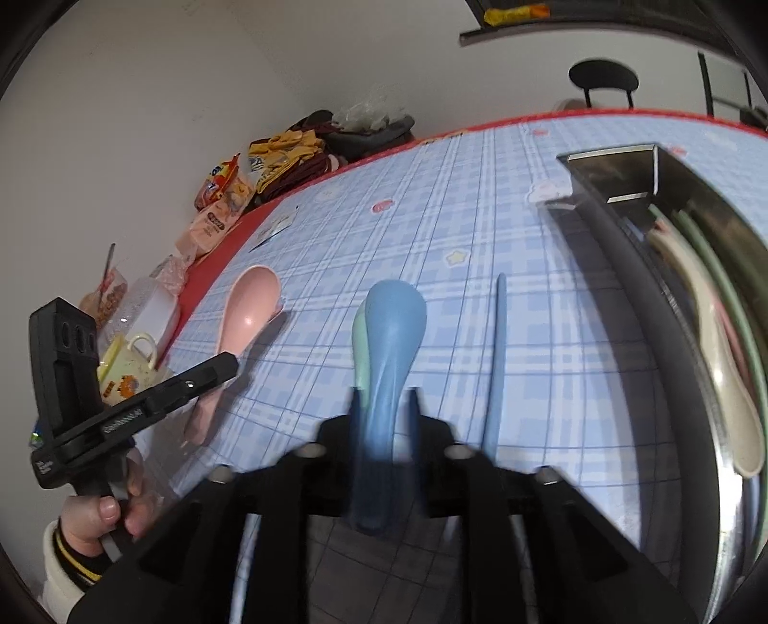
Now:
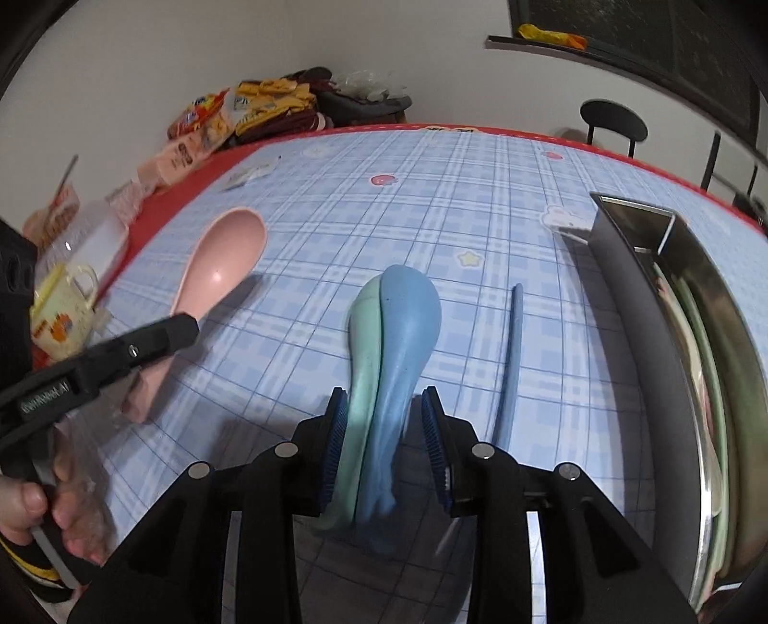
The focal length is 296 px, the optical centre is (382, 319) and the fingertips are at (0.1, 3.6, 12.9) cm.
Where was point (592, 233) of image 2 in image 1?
[575, 197]
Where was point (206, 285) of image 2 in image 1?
[240, 330]
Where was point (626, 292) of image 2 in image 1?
[611, 244]
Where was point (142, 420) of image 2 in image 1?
[197, 443]
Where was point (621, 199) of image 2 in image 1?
[591, 151]
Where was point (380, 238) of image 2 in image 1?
[380, 259]
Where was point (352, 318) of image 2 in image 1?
[353, 334]
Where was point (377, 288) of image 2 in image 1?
[364, 305]
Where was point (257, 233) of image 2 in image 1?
[273, 280]
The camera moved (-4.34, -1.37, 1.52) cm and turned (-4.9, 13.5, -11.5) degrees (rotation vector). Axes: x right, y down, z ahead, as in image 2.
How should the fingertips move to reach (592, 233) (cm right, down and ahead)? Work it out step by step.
Same point in image 1: (575, 197)
Lens distortion: too large to triangulate
Depth by eye: about 17.1 cm
Right of the camera: about 15.6 cm
Down from the camera: about -6.3 cm
From the fingertips = (right, down, depth) - fingertips = (15.6, -6.3, 17.1) - (0.1, 3.6, 12.9) = (15.5, -9.9, 4.2) cm
Is that point where the fingertips would close? no
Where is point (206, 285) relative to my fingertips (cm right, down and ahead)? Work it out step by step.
Same point in image 1: (240, 330)
Lens distortion: large, but it mostly cancels out here
With the camera's turn undone = (240, 330) rotated by (4.9, -13.5, 11.5) degrees = (144, 263)
Shift in x = 144 - 206 = -62 px
Pixels from centre = 144 - 382 = -238 px
Depth = (focal length * move right - pixels from centre * move ahead) / shift = (296 * (-4.34) - (-238) * 1.52) / (-62) = (-1284.64 - (-361.76)) / (-62) = -922.88 / (-62) = 14.9 cm
Right of the camera: about -10.3 cm
Down from the camera: about -1.9 cm
From the fingertips = (right, down, depth) - fingertips = (-10.3, -1.9, 14.9) - (0.1, 3.6, 12.9) = (-10.4, -5.5, 2.0) cm
Is that point where the fingertips would close? no
